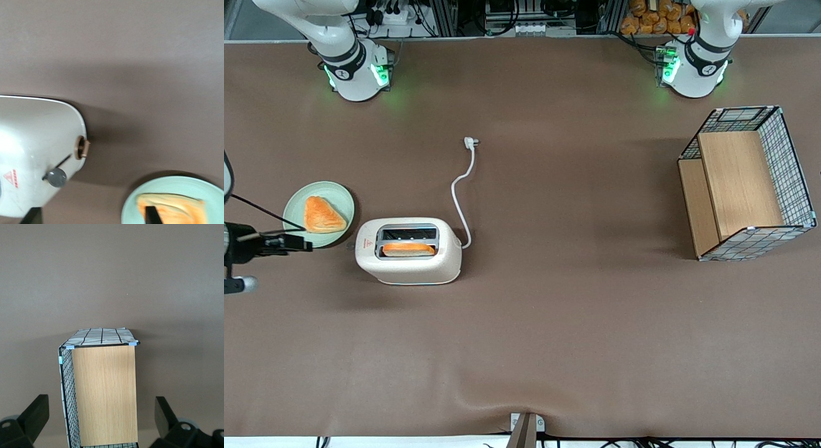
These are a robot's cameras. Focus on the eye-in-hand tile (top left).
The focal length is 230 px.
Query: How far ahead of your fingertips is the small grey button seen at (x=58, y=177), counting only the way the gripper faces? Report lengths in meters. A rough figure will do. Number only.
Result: 0.11
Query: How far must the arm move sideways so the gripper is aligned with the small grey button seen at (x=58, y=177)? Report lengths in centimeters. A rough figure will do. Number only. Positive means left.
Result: +5
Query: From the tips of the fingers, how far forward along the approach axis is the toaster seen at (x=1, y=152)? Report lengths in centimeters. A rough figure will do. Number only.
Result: 10
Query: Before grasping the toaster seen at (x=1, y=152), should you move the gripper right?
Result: no
